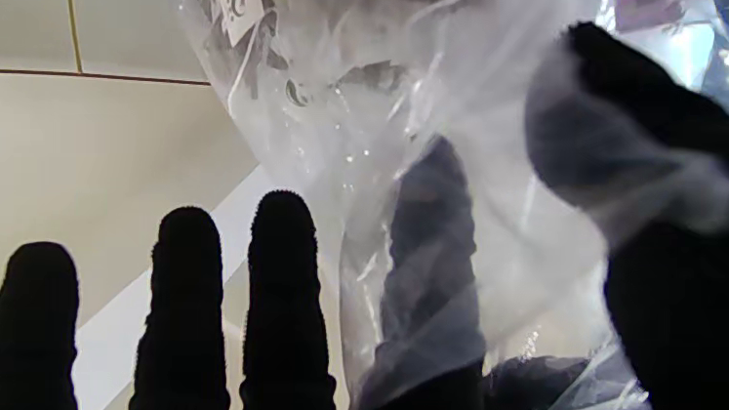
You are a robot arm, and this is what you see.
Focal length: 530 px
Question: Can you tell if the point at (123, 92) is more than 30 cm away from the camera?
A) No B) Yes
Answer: B) Yes

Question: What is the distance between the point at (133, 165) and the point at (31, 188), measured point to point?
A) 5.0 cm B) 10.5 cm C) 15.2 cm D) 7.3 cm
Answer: D) 7.3 cm

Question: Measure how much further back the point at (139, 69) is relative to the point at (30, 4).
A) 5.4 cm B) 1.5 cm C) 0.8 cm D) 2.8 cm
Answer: A) 5.4 cm

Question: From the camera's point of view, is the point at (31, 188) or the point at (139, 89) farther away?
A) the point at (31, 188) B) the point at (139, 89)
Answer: B) the point at (139, 89)

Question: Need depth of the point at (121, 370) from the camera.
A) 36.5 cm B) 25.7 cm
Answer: A) 36.5 cm

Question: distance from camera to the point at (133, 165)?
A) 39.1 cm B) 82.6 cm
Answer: A) 39.1 cm

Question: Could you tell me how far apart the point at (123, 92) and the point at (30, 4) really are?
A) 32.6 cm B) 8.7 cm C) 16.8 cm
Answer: B) 8.7 cm

